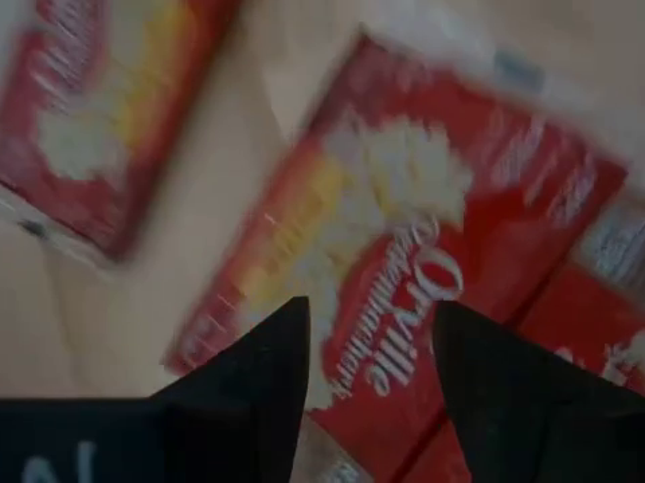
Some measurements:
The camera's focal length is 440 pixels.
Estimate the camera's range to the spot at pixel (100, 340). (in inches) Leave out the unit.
8.1
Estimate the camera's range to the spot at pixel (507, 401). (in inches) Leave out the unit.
2.7
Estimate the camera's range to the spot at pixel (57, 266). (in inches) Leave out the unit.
8.4
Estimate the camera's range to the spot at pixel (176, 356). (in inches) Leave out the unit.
7.5
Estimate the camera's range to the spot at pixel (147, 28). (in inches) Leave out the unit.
8.0
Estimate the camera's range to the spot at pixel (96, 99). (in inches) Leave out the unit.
8.2
